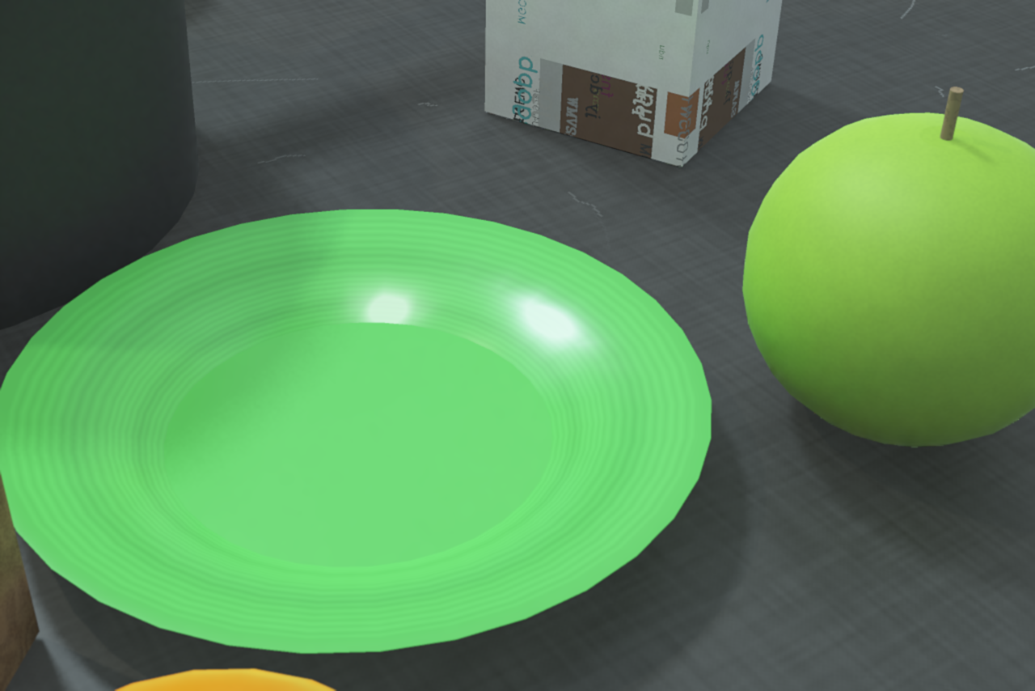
### Which of these two is further from the camera: pixel (779, 143), the plate at (351, 430)?
pixel (779, 143)

### Need the farther of pixel (640, 474) and pixel (461, 324) from the camera.
pixel (461, 324)

### quick q: pixel (748, 341) under 14 centimetres from the cam?
no

### Pixel (936, 680) is it farther from camera than pixel (984, 108)?
no

